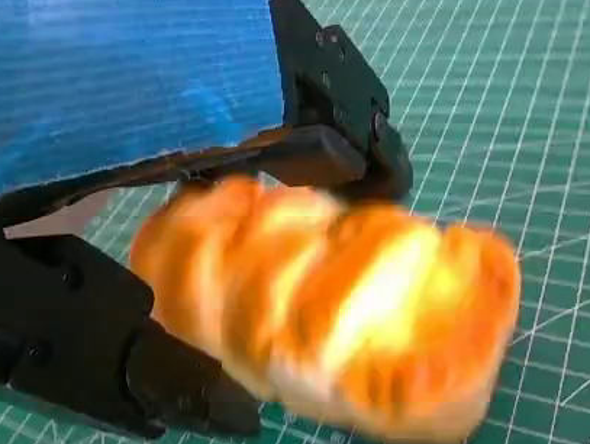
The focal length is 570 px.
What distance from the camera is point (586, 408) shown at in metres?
0.138

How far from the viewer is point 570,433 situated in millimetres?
135

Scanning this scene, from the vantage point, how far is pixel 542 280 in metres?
0.167

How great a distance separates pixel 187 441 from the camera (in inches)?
6.34

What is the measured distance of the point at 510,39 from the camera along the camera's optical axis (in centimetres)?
25.5

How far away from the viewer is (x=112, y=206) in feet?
0.825

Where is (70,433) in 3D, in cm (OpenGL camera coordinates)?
(-7.1, -6.7, -17.4)

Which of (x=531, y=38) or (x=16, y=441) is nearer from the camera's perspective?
(x=16, y=441)

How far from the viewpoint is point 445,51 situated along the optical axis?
26.3 cm

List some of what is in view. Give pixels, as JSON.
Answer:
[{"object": "bread roll", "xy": [329, 303]}]

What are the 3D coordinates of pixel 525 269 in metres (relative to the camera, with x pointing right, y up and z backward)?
(0.070, -0.014, -0.171)

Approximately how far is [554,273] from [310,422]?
0.084 meters

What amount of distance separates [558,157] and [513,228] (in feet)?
0.119

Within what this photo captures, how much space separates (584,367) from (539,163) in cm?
8.0

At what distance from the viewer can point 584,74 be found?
226 mm

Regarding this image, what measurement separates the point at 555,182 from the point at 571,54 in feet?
0.247
